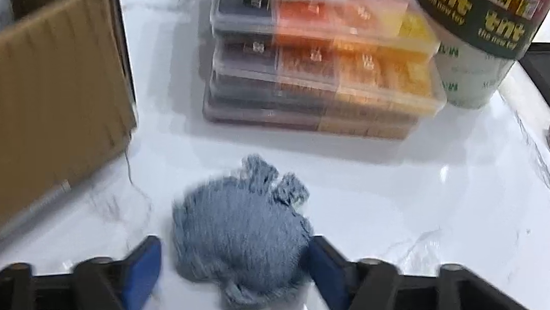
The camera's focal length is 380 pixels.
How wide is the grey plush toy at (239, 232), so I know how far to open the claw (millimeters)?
~61 mm

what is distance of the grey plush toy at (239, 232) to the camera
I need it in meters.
~0.159 m

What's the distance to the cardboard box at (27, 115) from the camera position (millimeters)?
~123 mm

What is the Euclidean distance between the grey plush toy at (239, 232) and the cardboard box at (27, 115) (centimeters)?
~9.8 cm

